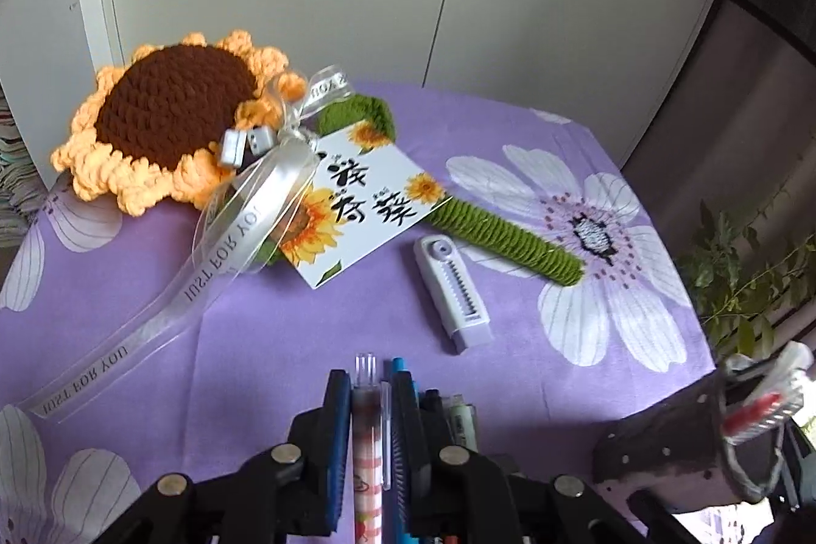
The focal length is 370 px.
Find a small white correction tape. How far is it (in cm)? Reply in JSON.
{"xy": [452, 290], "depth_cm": 21.3}
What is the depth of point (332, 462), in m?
0.078
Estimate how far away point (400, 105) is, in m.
0.346
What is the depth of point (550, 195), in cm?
30.3
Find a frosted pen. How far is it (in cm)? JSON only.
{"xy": [368, 433], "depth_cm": 11.7}
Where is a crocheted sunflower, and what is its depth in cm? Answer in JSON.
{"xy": [151, 125], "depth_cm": 19.8}
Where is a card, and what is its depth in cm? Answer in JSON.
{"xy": [368, 191], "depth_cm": 22.6}
